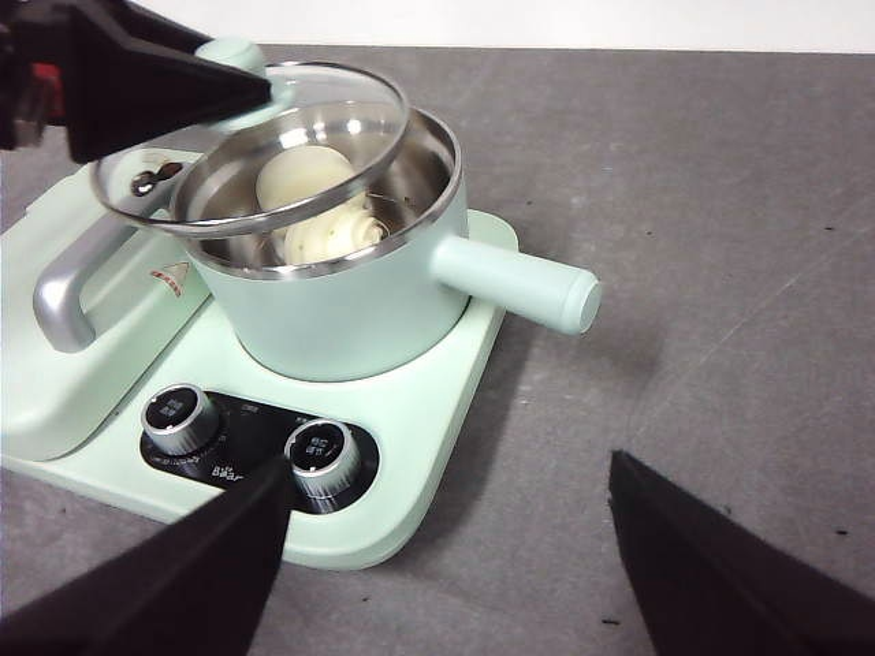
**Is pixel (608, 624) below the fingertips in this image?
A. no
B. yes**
B. yes

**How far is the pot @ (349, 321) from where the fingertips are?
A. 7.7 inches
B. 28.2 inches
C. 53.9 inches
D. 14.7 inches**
A. 7.7 inches

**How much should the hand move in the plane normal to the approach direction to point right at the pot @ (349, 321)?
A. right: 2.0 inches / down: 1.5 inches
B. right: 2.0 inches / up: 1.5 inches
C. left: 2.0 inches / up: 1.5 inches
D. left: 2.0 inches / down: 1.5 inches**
D. left: 2.0 inches / down: 1.5 inches

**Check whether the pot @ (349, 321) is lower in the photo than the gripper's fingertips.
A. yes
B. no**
B. no

